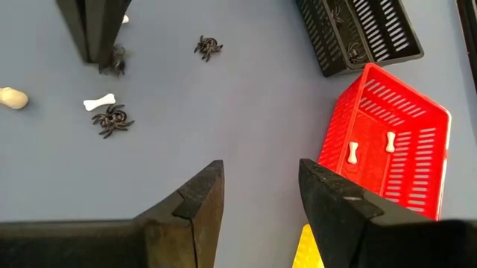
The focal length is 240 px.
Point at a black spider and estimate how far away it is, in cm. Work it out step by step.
Location: (207, 48)
Opposite edges: (197, 44), (216, 52)
Size in the image = √((216 − 197)² + (52 − 44)²) = 21 px
Physical size ≈ 2.1 cm
Distance = focal length × physical size ÷ size in the image = 240 × 2.1 ÷ 21 = 24.0 cm
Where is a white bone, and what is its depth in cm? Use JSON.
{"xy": [92, 103], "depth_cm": 21.2}
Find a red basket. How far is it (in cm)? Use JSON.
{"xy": [381, 107], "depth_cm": 28.1}
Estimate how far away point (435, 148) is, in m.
0.251
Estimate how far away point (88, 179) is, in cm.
20.1
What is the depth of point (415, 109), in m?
0.266
